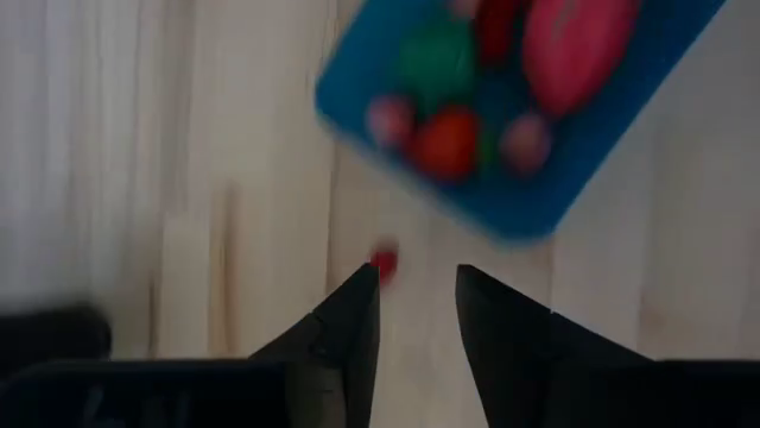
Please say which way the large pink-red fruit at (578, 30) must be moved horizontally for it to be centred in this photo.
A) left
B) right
A)

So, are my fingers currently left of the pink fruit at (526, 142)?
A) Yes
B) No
A)

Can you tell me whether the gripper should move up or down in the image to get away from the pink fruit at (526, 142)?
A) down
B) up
A)

